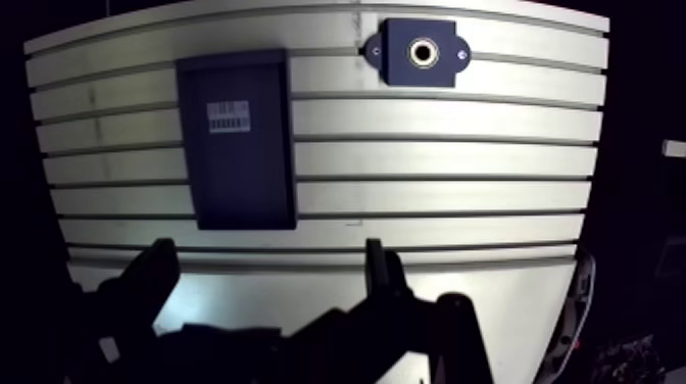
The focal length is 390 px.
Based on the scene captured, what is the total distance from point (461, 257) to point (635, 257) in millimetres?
1839

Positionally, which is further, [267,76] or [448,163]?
[448,163]

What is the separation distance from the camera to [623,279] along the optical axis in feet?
5.575

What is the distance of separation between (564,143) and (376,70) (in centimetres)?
26.6

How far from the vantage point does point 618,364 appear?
68.80 inches

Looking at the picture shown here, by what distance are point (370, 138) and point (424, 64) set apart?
110 mm

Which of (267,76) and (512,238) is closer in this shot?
(267,76)

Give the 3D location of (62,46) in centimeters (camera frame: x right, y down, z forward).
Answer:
(-37.5, -21.2, 40.2)

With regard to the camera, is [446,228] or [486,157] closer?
[486,157]

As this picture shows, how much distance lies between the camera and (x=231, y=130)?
17.29 inches

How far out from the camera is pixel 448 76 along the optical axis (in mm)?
394

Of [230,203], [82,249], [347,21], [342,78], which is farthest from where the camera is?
[82,249]

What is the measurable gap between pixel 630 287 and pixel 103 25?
2457 millimetres

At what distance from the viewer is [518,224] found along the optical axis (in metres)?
0.492

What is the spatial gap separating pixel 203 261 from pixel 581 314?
0.590 metres

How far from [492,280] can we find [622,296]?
189.7cm

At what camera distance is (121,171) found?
1.531 feet

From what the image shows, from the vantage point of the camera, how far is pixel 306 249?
0.514 m

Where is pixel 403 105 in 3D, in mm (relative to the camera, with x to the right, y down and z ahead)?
(74, -111, 434)

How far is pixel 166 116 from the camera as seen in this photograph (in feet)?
1.440

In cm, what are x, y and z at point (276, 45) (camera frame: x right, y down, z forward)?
(-7.0, -17.5, 40.8)

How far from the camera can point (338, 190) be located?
18.77 inches

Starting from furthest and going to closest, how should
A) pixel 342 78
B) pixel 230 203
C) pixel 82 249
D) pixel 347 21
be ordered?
pixel 82 249, pixel 230 203, pixel 342 78, pixel 347 21
